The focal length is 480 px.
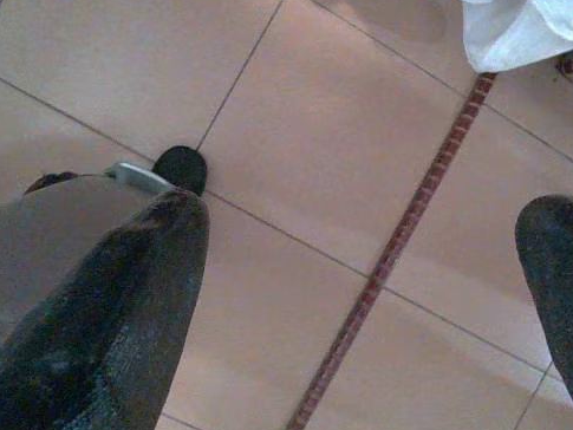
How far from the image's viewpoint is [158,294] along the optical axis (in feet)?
0.247

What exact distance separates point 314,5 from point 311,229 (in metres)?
0.298

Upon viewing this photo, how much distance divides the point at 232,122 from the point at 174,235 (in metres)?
0.561

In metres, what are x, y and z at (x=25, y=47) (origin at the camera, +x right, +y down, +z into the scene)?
(-0.318, -0.205, 0.592)

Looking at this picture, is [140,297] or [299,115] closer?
[140,297]

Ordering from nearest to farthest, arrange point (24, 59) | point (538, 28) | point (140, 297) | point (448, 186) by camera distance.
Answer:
point (140, 297), point (538, 28), point (24, 59), point (448, 186)

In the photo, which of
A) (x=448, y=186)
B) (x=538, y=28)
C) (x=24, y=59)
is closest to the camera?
(x=538, y=28)

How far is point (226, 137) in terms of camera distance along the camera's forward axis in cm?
62.9

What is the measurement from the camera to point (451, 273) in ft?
2.273

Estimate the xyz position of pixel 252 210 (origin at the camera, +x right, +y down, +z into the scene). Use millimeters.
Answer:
(-45, -6, 645)

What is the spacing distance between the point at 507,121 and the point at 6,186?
677 mm

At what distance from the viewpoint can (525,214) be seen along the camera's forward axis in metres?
0.095

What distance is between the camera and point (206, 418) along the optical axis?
685 mm

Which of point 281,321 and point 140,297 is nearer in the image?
point 140,297

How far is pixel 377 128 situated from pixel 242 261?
258mm

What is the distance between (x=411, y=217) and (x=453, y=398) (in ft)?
0.938

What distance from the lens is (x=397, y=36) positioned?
62.2 cm

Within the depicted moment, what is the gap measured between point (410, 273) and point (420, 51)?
0.312 metres

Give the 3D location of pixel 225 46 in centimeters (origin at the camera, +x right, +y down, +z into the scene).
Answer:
(-7.9, -21.8, 61.0)

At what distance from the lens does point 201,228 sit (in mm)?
99

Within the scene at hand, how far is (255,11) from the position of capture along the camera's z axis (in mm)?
605

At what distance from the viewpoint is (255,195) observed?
2.109 feet
